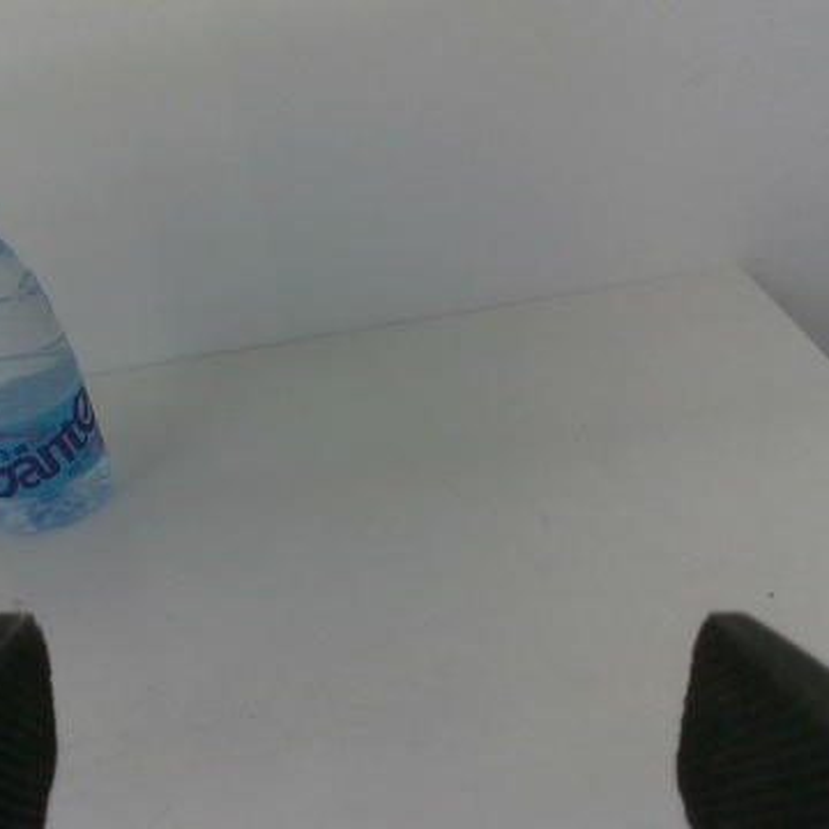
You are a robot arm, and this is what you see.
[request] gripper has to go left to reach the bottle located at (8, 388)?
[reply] yes
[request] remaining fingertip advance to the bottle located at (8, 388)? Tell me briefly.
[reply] 34.2 cm along the approach axis.
